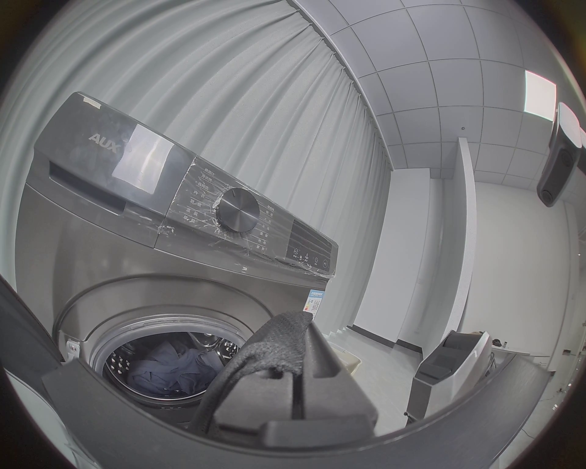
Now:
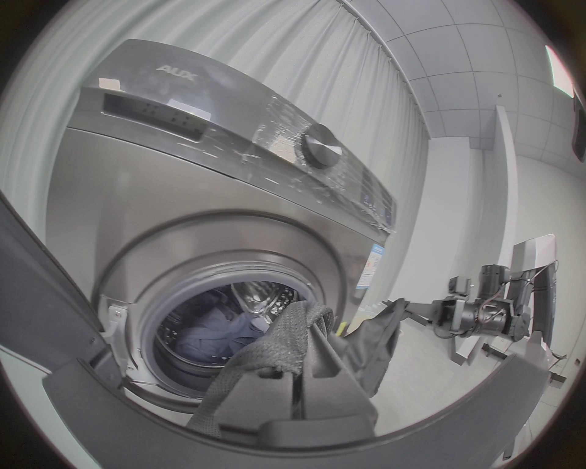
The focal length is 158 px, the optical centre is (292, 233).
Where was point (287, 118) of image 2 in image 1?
[204, 184]
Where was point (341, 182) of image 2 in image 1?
[263, 241]
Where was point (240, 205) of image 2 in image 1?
[159, 271]
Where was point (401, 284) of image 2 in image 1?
[364, 309]
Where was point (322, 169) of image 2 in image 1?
[240, 233]
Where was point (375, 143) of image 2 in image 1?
[336, 176]
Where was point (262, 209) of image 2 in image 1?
[180, 272]
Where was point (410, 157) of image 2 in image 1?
[371, 188]
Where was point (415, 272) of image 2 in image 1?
[379, 296]
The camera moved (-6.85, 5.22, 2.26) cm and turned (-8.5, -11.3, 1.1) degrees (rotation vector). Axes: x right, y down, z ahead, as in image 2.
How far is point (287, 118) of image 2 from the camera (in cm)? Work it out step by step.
Match in image 1: (204, 184)
Lens distortion: too large to triangulate
Depth: about 16.4 cm
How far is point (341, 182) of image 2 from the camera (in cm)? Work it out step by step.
Match in image 1: (263, 241)
Lens distortion: small
With the camera's turn undone = (263, 241) rotated by (8.5, 11.3, -1.1) degrees = (294, 218)
Parallax in x = 294 - 341 = -47 px
Pixels from centre = 294 - 292 = 2 px
Depth = (focal length * move right - pixels from centre * move ahead) / parallax = (158 * (-6.85) - 2 * 2.26) / (-47) = (-1082.3 - 4.52) / (-47) = -1086.82 / (-47) = 23.1 cm
